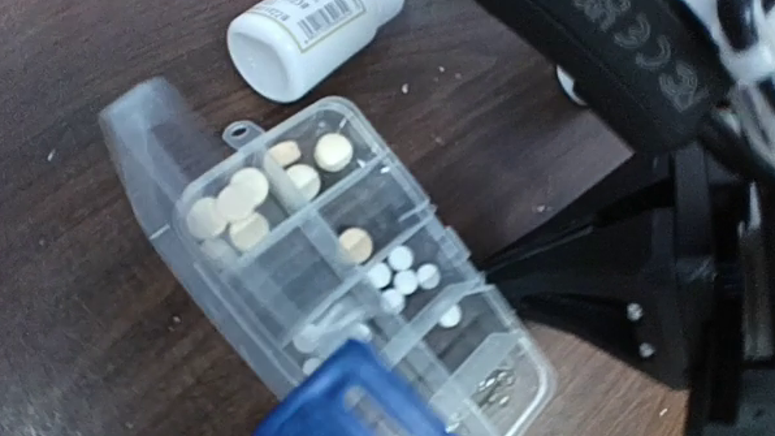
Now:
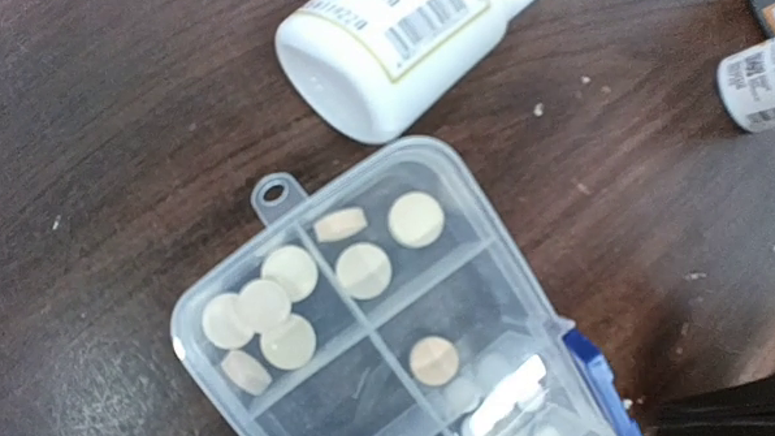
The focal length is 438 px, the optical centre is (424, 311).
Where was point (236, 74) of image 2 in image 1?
[194, 60]
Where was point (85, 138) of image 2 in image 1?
[80, 96]
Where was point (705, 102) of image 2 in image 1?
[544, 85]
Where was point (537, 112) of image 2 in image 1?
[404, 90]
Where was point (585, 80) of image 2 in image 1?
[442, 69]
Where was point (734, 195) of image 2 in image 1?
[573, 152]
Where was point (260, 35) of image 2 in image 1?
[213, 35]
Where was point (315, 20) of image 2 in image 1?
[258, 16]
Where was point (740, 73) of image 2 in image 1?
hidden
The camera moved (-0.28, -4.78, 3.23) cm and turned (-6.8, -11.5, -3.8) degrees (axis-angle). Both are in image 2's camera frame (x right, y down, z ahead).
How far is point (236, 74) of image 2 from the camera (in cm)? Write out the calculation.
Match in image 1: (194, 60)
Lens distortion: too large to triangulate
Depth: about 9.0 cm
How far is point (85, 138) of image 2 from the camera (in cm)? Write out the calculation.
Match in image 1: (80, 96)
Lens distortion: too large to triangulate
Depth: about 8.1 cm
